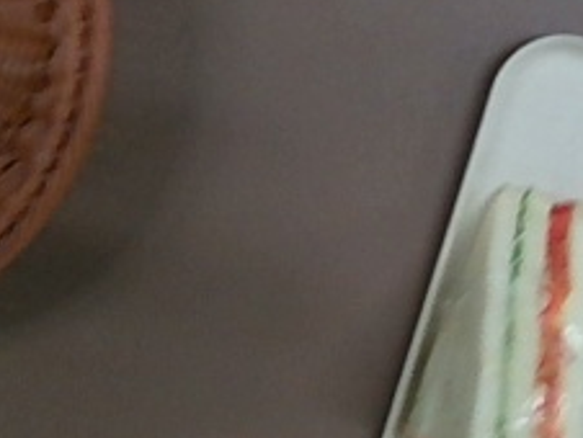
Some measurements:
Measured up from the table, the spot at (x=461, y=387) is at 34 mm.
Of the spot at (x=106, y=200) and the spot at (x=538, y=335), the spot at (x=538, y=335) is higher.
